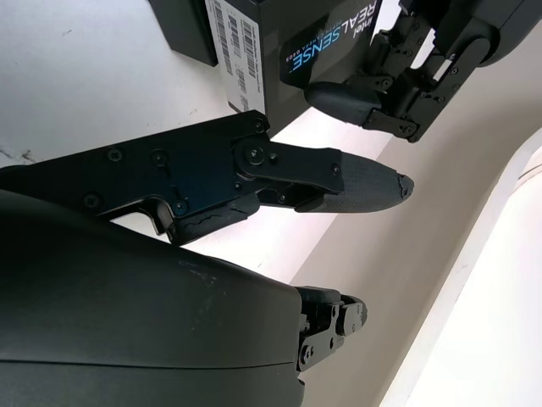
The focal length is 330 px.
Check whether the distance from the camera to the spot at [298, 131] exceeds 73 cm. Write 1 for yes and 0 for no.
0

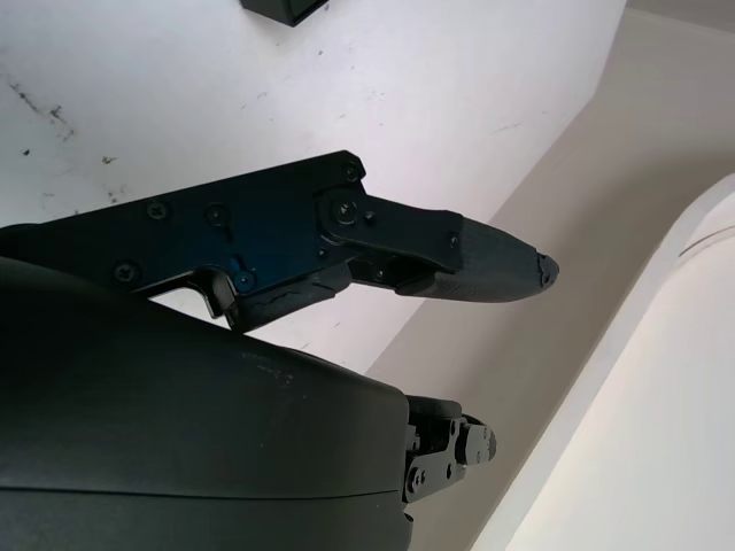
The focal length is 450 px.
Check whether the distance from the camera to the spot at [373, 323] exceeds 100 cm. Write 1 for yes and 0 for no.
0

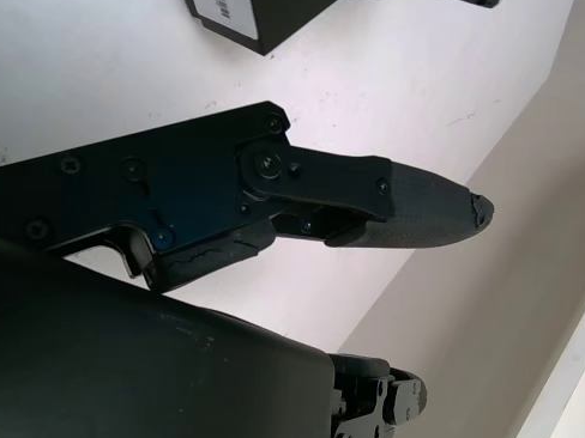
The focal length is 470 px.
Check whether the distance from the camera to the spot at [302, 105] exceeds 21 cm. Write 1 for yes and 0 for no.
1

